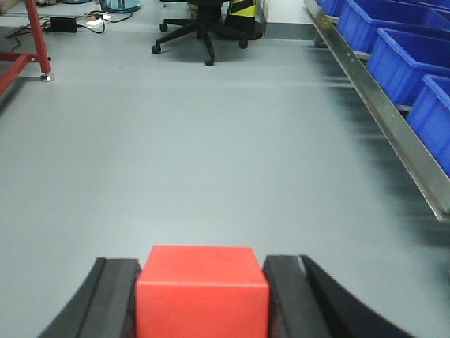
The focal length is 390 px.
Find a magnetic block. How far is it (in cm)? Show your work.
Position in the image: (201, 312)
Edges: (136, 311), (268, 311)
Span in the image = 268 - 136 = 132 px
True span ≈ 3.5 cm
Distance from the camera = focal length × true span / span in the image = 390 × 3.5 / 132 = 10.3 cm
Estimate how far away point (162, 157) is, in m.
1.778
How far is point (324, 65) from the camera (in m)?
2.570
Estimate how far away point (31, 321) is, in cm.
111.2
